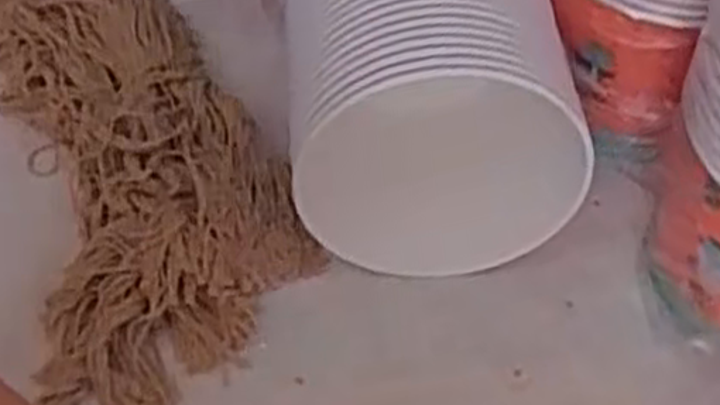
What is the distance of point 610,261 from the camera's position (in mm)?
683

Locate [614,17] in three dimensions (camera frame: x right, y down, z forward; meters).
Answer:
(0.154, -0.112, 0.653)

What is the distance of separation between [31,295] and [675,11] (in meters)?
0.41

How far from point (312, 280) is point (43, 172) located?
0.639ft

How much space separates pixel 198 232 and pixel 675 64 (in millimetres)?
307

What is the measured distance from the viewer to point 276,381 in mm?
605

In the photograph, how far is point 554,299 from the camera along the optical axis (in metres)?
0.66

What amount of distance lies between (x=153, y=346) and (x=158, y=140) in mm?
126

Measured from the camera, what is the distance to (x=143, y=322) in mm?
603

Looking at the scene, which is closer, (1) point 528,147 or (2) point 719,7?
(2) point 719,7

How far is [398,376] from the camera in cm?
61.3

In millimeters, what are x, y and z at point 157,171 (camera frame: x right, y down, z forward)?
(-121, -18, 642)

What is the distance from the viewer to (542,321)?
0.65 metres

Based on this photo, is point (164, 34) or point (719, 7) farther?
point (164, 34)

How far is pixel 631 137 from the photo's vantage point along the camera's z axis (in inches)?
27.82

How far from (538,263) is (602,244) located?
0.05 m

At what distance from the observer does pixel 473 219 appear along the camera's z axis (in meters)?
0.69

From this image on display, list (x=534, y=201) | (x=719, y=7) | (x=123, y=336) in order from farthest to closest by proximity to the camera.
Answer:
(x=534, y=201) → (x=123, y=336) → (x=719, y=7)

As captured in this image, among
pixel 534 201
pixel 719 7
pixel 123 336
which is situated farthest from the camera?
pixel 534 201

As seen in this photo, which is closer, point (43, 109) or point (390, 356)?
point (390, 356)

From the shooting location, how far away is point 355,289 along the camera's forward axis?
2.139 ft

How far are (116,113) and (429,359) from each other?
23.8cm

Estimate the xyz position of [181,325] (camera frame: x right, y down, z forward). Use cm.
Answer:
(-10.1, 6.9, 60.9)
